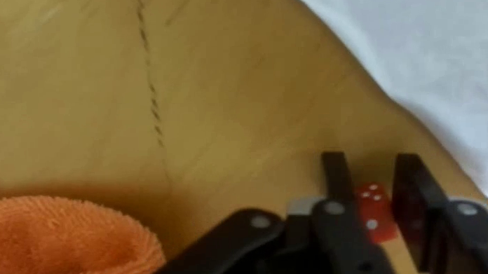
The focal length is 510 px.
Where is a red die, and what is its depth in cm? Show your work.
Location: (375, 211)
Endpoints: (368, 183), (384, 242)
Span in pixels = √((384 - 368)² + (242 - 183)²) = 61 px
Real span ≈ 2.0 cm
Depth = focal length × real span / span in pixels = 510 × 2.0 / 61 = 16.7 cm
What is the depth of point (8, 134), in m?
0.171
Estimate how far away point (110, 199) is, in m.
0.180
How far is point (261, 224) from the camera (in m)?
0.118
